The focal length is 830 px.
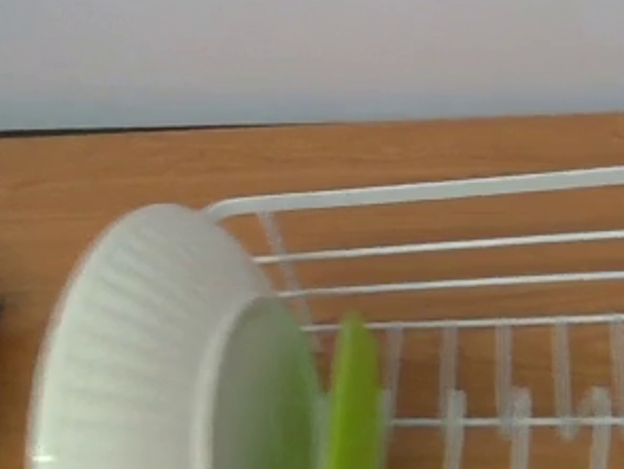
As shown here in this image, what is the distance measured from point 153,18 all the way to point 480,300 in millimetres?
324

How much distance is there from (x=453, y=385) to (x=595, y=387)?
0.08 meters

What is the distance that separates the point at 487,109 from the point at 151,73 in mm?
266

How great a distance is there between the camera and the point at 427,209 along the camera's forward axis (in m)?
0.55

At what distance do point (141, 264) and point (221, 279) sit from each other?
1.52 inches

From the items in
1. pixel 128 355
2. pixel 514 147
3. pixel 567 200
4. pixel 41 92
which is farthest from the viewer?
pixel 41 92

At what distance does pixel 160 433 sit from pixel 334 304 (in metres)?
0.26

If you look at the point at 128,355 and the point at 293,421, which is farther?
the point at 293,421

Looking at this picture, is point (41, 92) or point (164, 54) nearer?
point (164, 54)

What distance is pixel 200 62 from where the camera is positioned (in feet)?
2.13

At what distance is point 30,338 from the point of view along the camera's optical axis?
568mm

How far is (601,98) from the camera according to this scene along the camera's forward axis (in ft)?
1.89

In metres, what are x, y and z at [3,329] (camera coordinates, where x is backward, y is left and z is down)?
(-0.581, 0.214, 0.067)

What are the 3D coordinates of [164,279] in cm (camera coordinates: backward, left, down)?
(-30.0, 5.3, 1.6)

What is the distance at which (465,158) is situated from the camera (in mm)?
575

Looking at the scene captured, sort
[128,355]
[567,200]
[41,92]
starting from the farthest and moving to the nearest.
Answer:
[41,92] > [567,200] > [128,355]

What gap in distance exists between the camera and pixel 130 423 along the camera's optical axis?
26.5 cm

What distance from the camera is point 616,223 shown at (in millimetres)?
503

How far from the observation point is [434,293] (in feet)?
1.65

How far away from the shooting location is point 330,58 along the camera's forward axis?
613 millimetres

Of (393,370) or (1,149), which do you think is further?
(1,149)

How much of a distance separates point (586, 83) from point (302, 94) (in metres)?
0.21

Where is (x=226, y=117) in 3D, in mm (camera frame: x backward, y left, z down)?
(-691, 70, -95)
